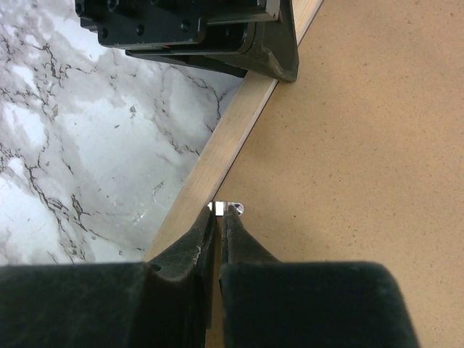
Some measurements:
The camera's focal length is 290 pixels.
- How far ahead of the fingertips, along the approach axis, is the brown backing board near (345, 172), in millimeters? No need to be exact. Leave out the unit.
= 18
- Left or right of the gripper: the brown backing board near (345, 172)?
= right
- Quick one: lateral offset from the jaws to the small metal clip, in millimeters? No need to be exact.
= left 2
